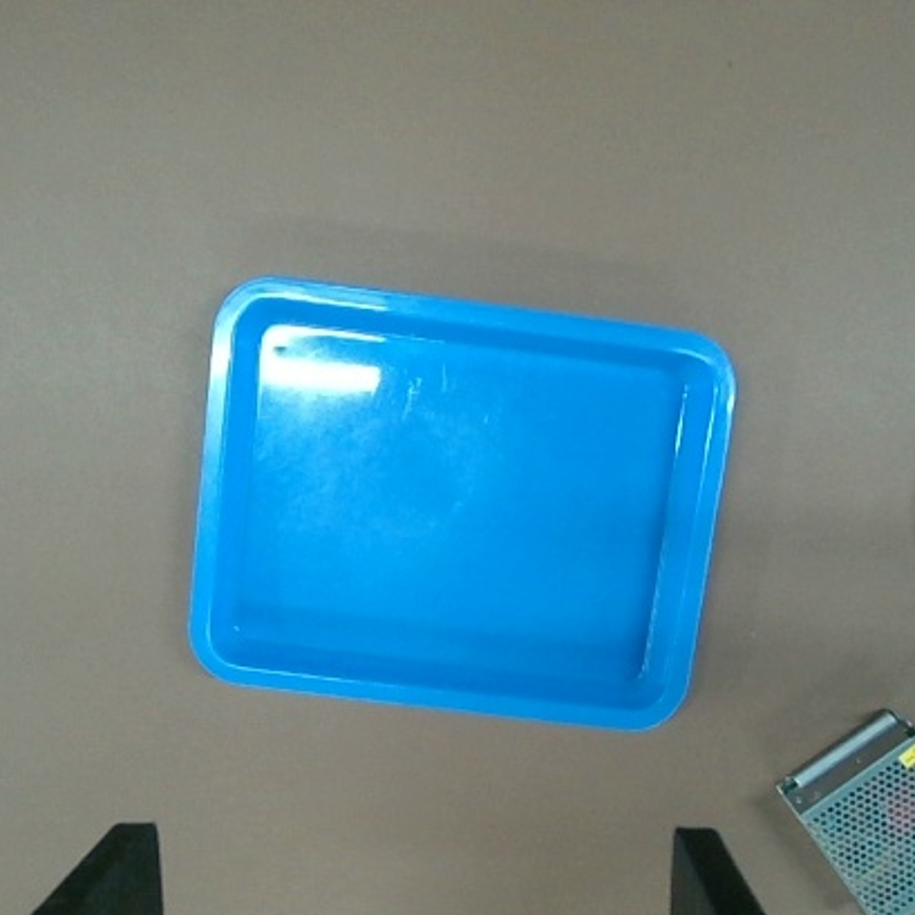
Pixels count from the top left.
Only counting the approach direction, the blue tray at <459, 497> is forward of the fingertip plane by 17.0in.
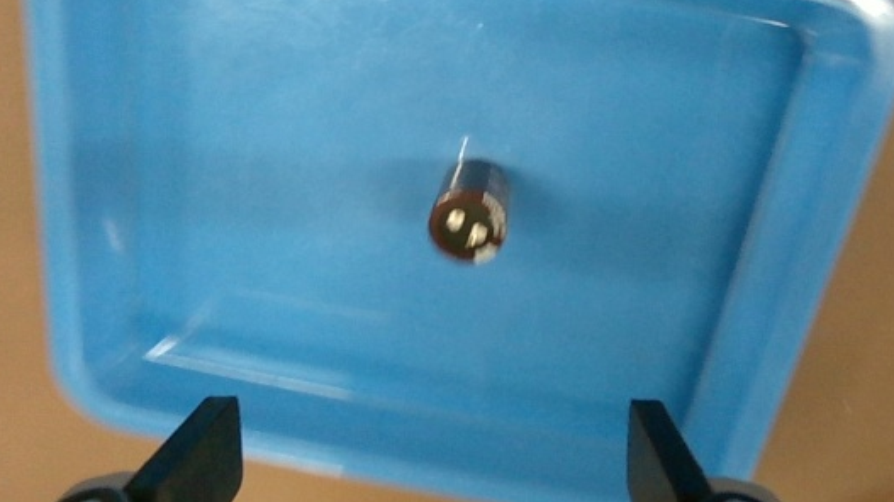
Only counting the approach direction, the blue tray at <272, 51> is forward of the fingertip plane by 5.0in.
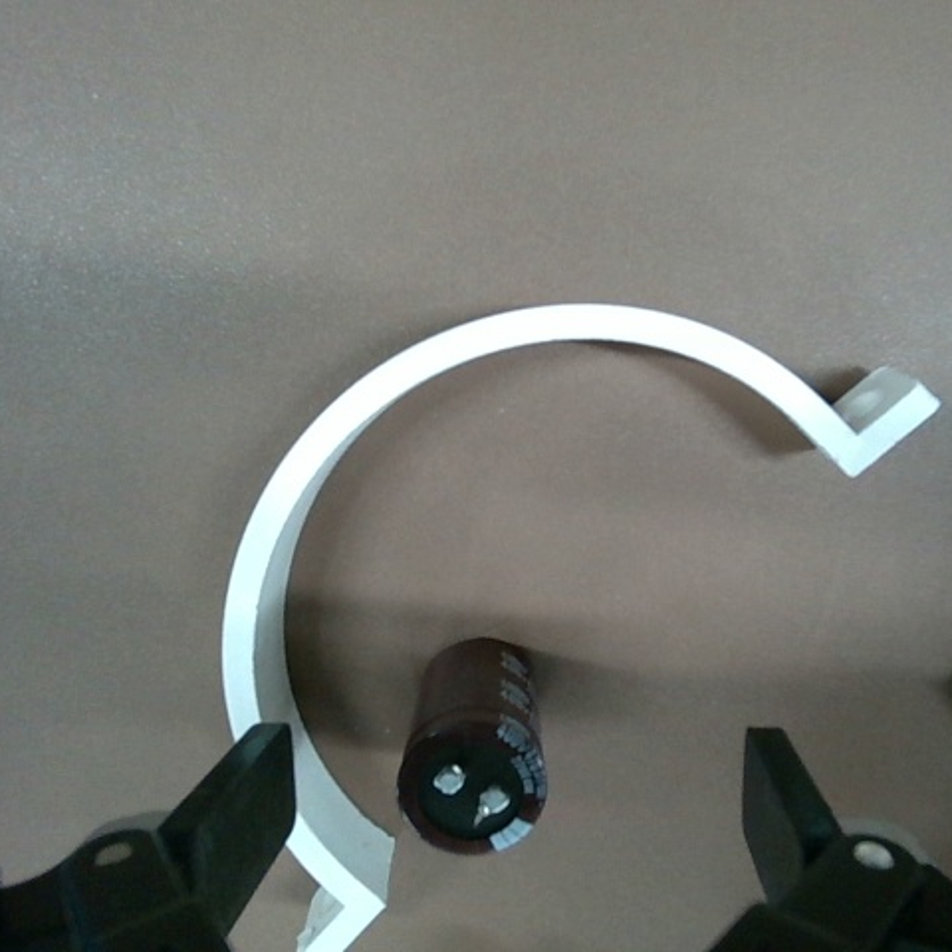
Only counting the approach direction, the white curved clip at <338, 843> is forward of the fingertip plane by 0.5in.
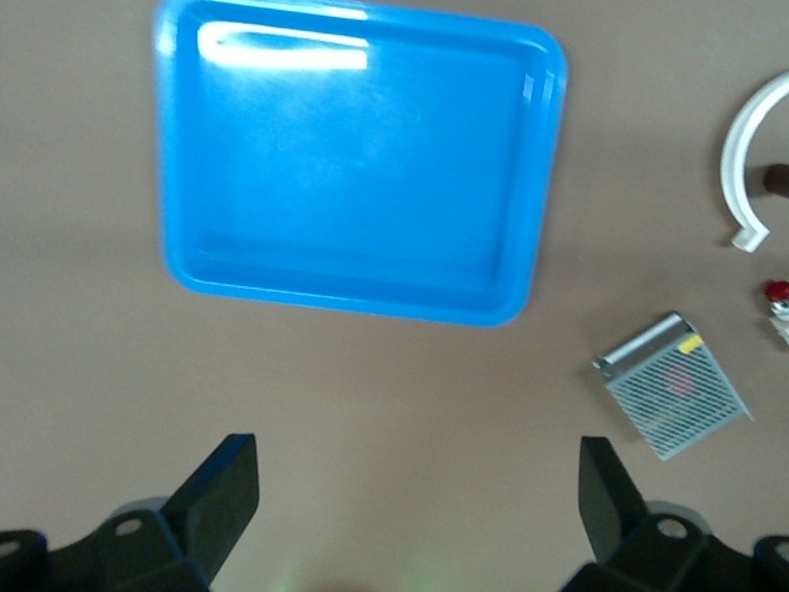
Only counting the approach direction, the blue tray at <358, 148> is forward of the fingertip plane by 13.5in.
